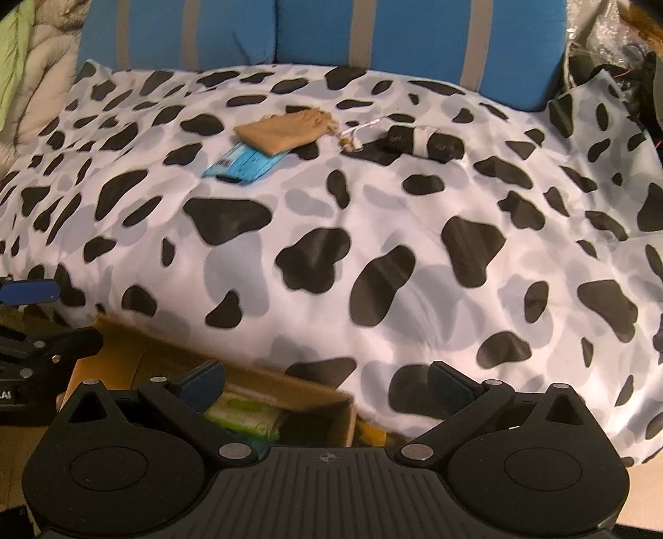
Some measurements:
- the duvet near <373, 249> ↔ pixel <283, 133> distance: 20 cm
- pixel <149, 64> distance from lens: 51 cm
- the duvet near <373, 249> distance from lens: 28 cm
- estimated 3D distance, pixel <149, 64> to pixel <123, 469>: 85 cm
